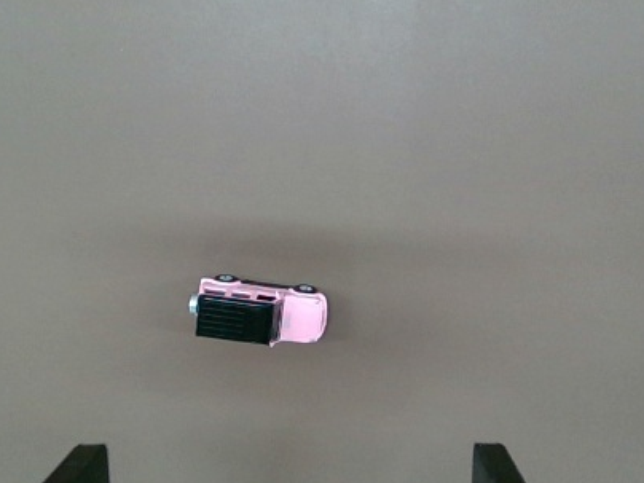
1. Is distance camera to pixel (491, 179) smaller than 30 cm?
no
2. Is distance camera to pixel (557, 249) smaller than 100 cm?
yes
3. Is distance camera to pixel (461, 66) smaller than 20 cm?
no
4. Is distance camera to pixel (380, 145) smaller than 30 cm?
no
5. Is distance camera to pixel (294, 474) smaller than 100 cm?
yes
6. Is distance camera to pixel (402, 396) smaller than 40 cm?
no
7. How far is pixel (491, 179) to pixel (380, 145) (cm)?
about 11.3 cm
